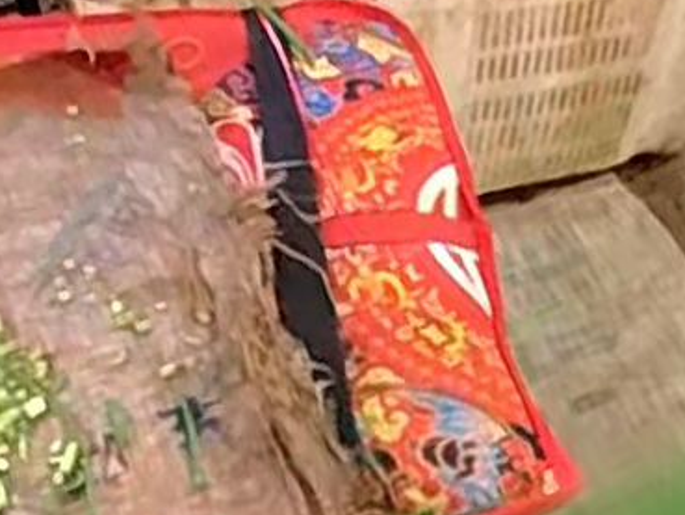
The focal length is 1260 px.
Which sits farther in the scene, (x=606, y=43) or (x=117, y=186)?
(x=606, y=43)

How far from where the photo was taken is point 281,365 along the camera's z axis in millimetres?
697

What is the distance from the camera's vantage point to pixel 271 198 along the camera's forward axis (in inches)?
31.90

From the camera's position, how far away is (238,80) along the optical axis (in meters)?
0.905

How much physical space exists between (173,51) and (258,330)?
0.973 ft

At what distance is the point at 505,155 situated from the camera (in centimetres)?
128.1

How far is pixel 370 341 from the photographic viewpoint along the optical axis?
2.468 ft

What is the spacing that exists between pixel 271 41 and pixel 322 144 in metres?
0.117

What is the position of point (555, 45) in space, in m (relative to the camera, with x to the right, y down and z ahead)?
(0.198, -0.196, 1.170)

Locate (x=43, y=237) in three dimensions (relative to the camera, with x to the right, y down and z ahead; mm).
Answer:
(-187, -13, 784)

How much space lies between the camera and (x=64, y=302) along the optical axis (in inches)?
29.66

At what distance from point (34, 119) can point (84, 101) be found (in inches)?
1.45

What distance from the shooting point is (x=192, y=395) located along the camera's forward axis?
70.1 cm

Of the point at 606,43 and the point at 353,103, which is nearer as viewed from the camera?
the point at 353,103

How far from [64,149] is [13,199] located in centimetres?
5.4

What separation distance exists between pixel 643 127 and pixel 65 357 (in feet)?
2.480

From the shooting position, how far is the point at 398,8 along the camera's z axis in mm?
1080

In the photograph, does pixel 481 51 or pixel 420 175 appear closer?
pixel 420 175

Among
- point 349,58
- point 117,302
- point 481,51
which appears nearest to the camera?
point 117,302

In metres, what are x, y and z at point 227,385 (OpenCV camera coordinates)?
(-0.063, 0.070, 0.699)

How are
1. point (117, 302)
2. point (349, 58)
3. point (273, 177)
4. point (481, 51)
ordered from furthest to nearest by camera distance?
point (481, 51)
point (349, 58)
point (273, 177)
point (117, 302)

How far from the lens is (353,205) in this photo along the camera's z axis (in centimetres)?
82.3

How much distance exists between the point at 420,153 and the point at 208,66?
17.2cm
